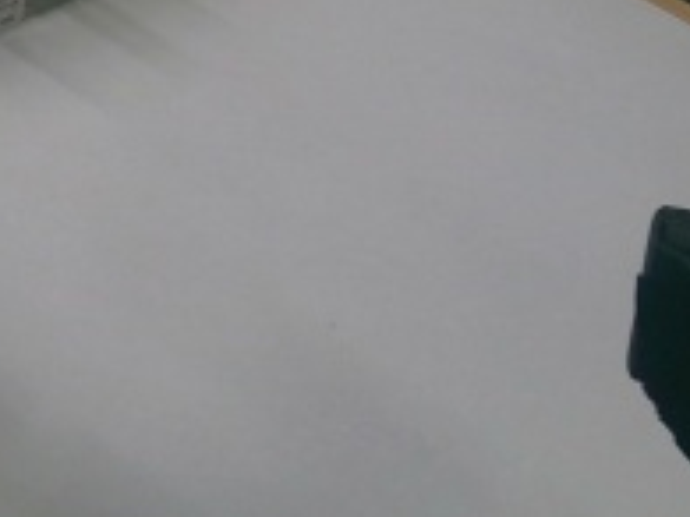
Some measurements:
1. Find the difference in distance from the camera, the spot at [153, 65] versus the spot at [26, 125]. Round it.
0.04 meters
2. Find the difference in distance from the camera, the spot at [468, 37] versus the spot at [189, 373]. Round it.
0.15 meters
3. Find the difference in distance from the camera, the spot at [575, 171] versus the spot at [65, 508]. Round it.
0.14 meters
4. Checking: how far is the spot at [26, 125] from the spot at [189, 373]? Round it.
0.08 meters
